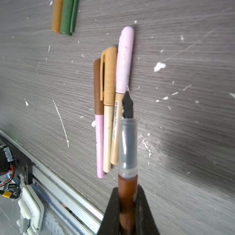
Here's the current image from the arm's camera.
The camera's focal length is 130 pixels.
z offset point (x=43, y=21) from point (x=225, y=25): 12.8 centimetres.
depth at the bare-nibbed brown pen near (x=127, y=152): 8.1 centimetres.
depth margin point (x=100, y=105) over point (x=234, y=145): 6.0 centimetres.
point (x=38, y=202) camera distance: 27.0 centimetres.
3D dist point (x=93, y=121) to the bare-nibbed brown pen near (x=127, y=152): 10.8 centimetres.
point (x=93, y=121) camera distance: 18.0 centimetres.
